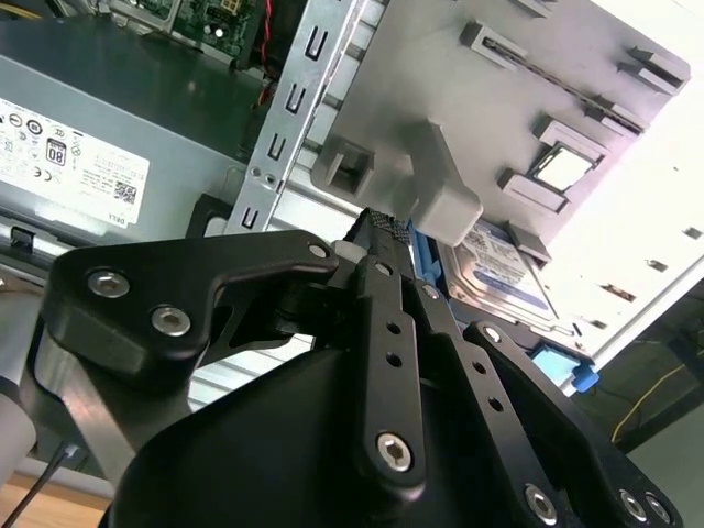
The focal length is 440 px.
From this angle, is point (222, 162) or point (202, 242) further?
point (222, 162)

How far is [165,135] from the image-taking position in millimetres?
198

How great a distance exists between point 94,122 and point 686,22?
381mm

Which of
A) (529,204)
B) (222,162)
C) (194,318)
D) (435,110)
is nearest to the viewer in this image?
(194,318)

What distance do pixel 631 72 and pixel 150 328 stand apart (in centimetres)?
35.3

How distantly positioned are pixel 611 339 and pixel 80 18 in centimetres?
53.1

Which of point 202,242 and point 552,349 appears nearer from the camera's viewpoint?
point 202,242

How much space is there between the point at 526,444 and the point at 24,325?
1.622ft

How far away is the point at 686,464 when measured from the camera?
159.9cm

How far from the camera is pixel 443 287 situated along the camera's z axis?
9.87 inches

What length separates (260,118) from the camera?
25.6 centimetres

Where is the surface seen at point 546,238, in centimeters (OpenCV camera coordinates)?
(17.5, -2.1, 38.7)

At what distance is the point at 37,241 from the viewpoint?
0.220 meters

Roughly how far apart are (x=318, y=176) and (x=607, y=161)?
235mm

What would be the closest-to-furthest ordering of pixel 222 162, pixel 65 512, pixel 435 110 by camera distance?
pixel 222 162 → pixel 435 110 → pixel 65 512

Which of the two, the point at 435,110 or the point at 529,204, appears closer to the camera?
the point at 435,110

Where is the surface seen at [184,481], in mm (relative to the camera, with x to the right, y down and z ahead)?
(-21, 27, 54)

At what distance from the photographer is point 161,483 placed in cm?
5.2

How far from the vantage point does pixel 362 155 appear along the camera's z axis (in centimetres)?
34.5

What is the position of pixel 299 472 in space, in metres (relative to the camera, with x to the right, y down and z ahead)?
(-0.007, 0.030, 0.062)

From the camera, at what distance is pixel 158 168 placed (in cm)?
20.7

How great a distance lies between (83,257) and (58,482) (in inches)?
62.68

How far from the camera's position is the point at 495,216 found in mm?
377
